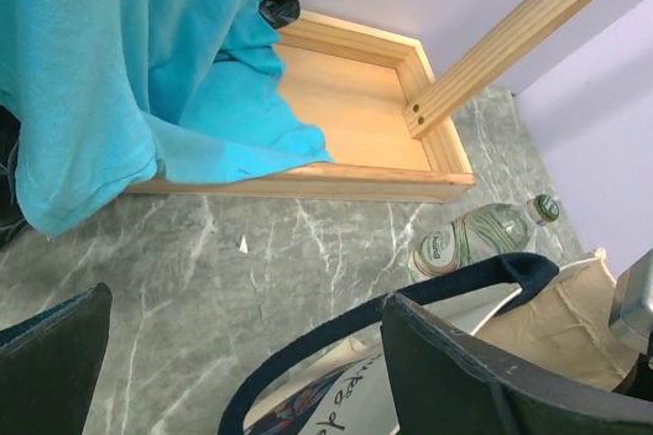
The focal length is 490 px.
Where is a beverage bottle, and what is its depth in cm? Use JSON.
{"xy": [494, 229], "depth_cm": 48.0}
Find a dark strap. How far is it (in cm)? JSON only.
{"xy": [532, 271], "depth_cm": 23.9}
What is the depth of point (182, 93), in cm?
39.5
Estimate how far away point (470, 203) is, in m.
0.681
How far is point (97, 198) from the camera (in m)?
0.247
